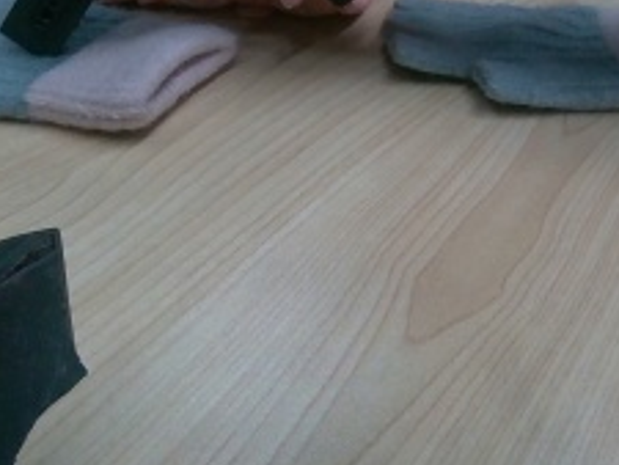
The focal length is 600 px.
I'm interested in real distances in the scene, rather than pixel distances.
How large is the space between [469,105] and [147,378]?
17.5 cm

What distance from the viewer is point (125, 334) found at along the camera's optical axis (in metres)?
0.16

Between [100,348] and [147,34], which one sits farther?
[147,34]

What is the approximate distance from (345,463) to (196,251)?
7.9cm

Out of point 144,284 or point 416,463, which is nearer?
point 416,463

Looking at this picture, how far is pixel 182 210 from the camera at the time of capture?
0.641 feet

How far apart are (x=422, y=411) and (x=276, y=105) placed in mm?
148

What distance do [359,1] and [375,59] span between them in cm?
4.4

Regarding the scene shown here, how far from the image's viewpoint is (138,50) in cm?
24.3

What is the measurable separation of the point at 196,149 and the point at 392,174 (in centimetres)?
7.3

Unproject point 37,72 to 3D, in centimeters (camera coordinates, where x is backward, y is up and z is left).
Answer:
(-24.1, 6.5, 11.1)

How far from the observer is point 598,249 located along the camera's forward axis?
188mm

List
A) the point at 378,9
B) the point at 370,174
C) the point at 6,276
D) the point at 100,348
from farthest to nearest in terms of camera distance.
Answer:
the point at 378,9, the point at 370,174, the point at 100,348, the point at 6,276

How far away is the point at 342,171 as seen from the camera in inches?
8.42

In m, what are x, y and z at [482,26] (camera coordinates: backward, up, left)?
(-0.292, 0.101, -0.084)

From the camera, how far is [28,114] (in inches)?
9.04

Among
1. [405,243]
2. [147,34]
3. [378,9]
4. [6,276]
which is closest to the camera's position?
[6,276]

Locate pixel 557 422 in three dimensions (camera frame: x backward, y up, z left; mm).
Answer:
(-141, -45, -59)

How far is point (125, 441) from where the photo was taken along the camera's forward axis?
0.440 feet

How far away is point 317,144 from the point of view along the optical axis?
0.23 m

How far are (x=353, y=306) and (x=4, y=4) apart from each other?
25.1 centimetres

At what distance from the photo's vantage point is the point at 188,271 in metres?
0.17

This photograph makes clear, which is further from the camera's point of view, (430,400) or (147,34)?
(147,34)
